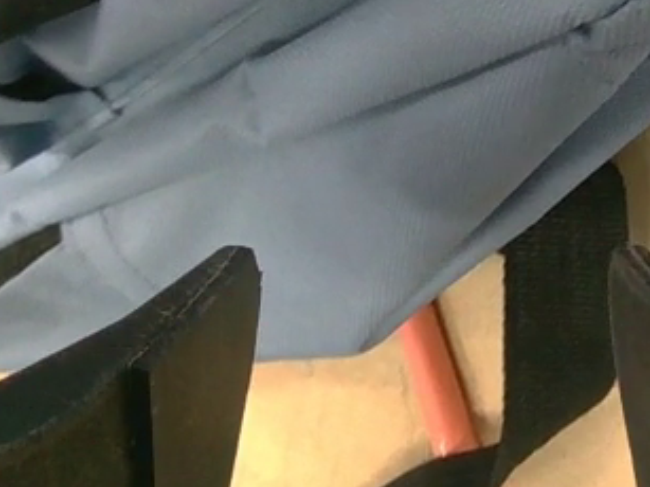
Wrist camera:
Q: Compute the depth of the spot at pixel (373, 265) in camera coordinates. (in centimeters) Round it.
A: I'd say 18 centimeters.
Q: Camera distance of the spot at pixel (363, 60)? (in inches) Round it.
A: Its depth is about 6 inches.
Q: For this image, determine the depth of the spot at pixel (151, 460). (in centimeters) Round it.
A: That's 10 centimeters.
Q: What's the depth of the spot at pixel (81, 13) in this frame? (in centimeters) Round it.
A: About 20 centimeters from the camera.
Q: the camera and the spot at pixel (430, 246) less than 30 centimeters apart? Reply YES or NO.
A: YES
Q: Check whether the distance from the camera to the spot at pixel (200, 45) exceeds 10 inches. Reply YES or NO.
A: NO
